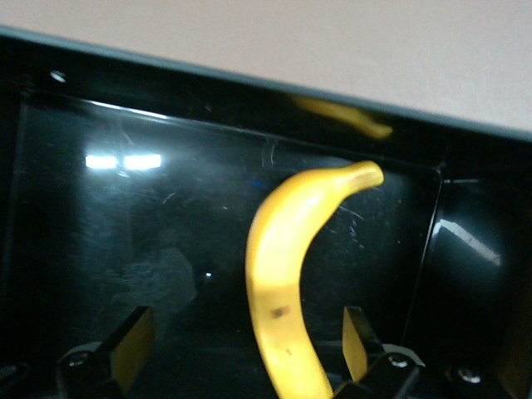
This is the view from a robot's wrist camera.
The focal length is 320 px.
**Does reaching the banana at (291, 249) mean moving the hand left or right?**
Right, I think.

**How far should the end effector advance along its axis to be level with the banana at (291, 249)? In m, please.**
0.031 meters from the fingertips.

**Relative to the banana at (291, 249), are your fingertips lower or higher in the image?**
The fingertips are lower in the image.

